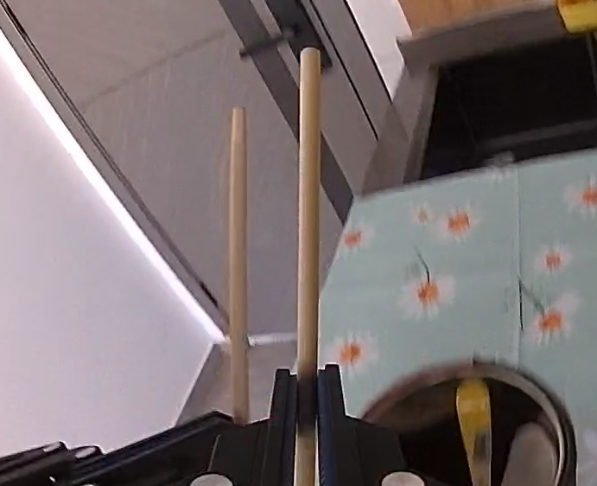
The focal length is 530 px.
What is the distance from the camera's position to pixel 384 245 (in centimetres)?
61.1

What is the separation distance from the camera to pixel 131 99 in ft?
4.47

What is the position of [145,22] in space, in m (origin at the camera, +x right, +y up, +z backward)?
(-0.376, 0.542, -1.191)

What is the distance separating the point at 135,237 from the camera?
1.72 metres

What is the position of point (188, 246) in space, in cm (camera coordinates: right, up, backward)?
(-35.6, -1.2, -169.9)

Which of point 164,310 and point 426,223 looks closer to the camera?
point 426,223

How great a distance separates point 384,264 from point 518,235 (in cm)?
15.1

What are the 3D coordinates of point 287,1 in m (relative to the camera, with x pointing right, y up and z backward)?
(-0.024, 0.514, -1.048)

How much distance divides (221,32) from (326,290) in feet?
2.65

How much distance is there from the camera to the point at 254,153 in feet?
4.52

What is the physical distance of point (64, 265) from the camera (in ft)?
4.83

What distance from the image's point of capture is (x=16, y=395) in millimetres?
1266

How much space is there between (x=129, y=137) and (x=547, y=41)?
112.5cm

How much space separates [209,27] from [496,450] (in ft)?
3.75

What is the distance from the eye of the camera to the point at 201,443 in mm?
135

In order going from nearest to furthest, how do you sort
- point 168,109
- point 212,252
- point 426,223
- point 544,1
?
point 426,223 < point 544,1 < point 168,109 < point 212,252

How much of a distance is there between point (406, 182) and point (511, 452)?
1.630 feet

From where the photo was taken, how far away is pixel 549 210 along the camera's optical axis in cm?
52.5

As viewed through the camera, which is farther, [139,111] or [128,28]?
[139,111]

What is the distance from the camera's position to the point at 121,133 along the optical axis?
1.46 metres

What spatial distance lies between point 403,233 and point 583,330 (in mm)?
260

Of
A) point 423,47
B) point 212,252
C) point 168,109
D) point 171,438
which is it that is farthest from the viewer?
point 212,252

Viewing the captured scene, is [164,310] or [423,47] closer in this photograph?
[423,47]
